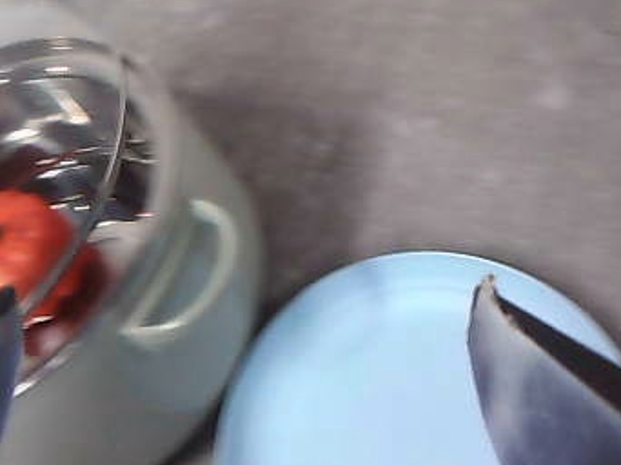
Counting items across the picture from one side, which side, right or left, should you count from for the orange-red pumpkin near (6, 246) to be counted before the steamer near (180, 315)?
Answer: left
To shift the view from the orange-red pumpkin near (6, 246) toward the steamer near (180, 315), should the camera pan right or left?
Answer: right
